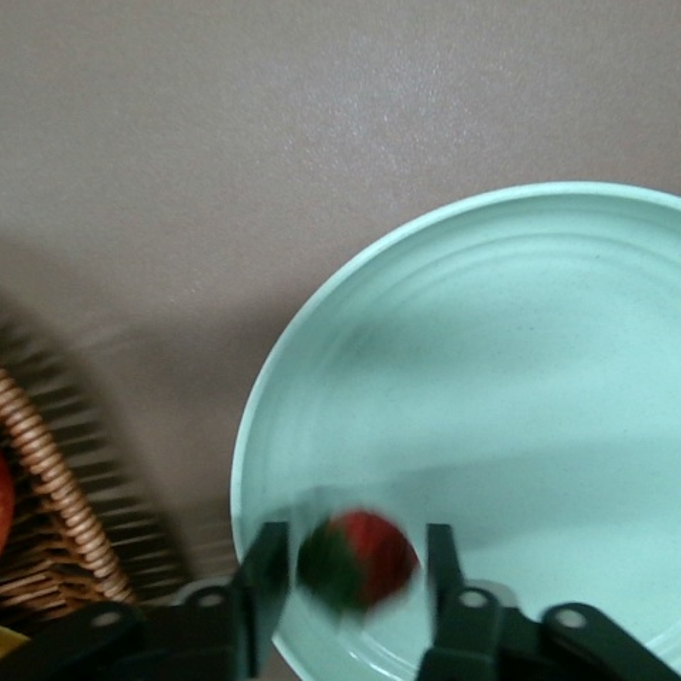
**Question:** For my lab report, what is the width of the small red strawberry in cm?
**Answer:** around 2.8 cm

**Question:** Which of the plate or the small red strawberry is the shorter distance from the camera?
**Answer:** the small red strawberry

